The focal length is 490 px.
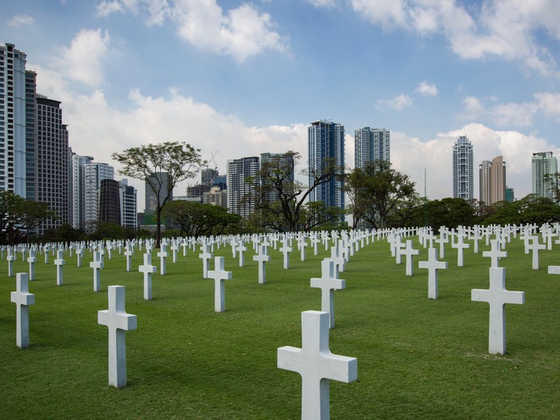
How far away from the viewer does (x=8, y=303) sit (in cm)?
1049

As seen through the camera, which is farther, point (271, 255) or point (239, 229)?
point (239, 229)

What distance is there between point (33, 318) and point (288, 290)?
5.13 m

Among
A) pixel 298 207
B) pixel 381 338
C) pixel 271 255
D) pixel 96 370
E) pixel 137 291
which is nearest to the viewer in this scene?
pixel 96 370

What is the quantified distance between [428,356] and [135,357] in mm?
3318

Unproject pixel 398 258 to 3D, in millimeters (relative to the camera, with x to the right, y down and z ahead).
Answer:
(3633, 1511, 15104)

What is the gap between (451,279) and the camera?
11.3m

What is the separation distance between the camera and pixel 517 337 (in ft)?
19.8

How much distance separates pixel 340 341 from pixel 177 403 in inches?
98.6

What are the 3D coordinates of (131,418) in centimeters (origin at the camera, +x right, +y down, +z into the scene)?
(-120, 169, 388)

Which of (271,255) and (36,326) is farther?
(271,255)

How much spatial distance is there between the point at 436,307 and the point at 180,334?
418 cm

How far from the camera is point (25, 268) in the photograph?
68.5 feet

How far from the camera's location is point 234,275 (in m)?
14.1

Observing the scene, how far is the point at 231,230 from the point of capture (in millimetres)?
61844

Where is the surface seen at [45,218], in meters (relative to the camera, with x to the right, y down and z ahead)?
(-26.84, 1.07, 56.06)

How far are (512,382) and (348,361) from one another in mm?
2412

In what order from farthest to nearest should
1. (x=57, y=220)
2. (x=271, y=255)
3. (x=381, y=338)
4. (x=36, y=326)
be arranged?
1. (x=57, y=220)
2. (x=271, y=255)
3. (x=36, y=326)
4. (x=381, y=338)

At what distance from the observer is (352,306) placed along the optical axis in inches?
331

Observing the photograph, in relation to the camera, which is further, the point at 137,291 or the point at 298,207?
the point at 298,207

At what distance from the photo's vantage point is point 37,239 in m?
62.8

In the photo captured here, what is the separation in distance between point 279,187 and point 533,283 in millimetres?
38518

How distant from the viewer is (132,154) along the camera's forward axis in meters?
39.3
